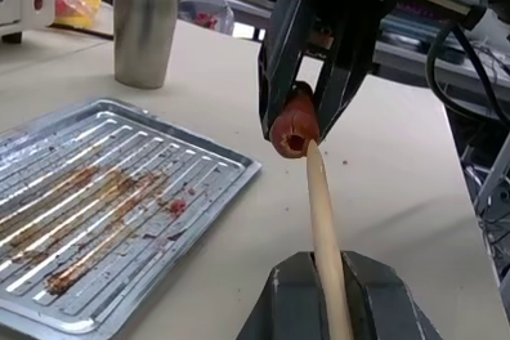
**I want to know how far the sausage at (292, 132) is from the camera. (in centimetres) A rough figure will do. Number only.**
17

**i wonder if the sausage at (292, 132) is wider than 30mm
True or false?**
False.

